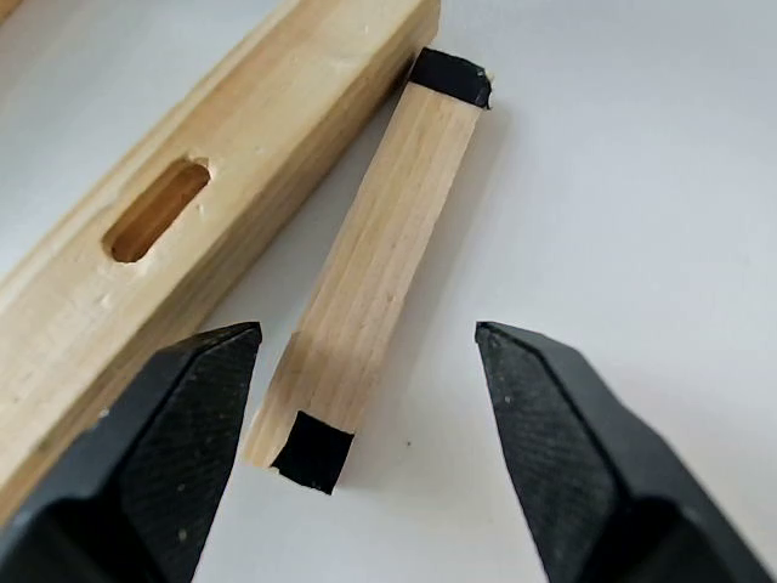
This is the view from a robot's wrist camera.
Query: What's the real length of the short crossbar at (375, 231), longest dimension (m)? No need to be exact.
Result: About 0.14 metres, I think.
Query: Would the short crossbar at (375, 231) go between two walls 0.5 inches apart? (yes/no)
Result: no
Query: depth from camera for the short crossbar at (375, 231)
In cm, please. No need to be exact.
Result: 11 centimetres.
